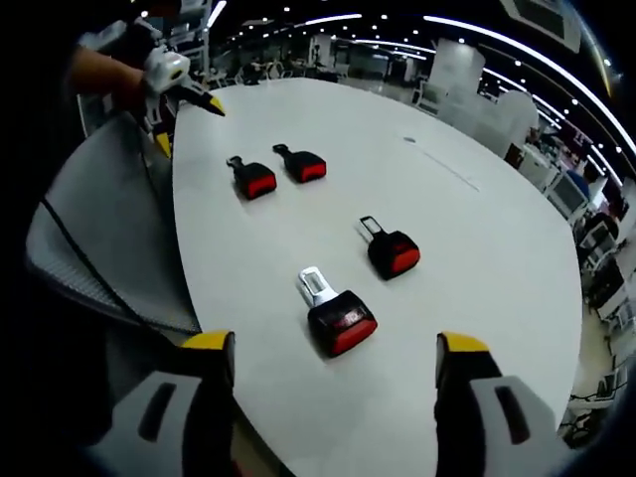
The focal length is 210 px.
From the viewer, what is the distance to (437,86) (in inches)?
83.43

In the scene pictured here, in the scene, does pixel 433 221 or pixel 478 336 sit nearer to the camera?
pixel 478 336

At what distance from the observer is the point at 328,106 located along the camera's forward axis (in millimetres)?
708

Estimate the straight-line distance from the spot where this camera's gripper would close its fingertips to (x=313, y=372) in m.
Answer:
0.066

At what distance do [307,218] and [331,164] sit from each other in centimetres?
15.7

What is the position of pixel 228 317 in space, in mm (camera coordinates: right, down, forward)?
(-95, 74, 185)

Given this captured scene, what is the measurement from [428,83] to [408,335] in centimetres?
359.2

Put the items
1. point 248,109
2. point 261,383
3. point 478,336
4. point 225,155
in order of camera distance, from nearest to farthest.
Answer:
point 261,383 → point 478,336 → point 225,155 → point 248,109

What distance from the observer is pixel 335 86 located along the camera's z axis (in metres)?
1.162

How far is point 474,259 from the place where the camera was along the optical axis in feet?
0.868

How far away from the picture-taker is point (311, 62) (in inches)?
153.88

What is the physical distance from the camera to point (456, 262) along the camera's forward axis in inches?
10.12

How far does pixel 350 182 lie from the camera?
0.347m

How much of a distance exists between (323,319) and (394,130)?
634 mm

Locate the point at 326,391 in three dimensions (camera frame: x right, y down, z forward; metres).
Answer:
(0.002, 0.129, 0.151)

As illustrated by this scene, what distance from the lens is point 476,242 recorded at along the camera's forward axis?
28.9cm

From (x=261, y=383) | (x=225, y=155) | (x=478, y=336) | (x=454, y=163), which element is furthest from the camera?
(x=454, y=163)

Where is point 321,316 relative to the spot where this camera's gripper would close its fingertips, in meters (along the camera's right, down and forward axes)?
(-0.006, 0.001, 0.046)

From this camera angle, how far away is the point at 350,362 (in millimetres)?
170

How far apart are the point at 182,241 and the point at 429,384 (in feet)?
1.107

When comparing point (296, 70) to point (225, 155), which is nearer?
point (225, 155)

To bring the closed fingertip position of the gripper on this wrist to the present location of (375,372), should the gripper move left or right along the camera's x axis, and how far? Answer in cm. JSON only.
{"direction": "right", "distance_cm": 4.3}

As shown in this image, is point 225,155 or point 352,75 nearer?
point 225,155

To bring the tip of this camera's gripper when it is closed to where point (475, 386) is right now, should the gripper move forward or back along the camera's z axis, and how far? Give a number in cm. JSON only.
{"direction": "back", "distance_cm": 8.0}

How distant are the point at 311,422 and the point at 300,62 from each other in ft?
19.941

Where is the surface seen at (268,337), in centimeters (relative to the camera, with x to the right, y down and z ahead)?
(-5.2, 8.8, 17.8)

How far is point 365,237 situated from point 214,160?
1.131 feet
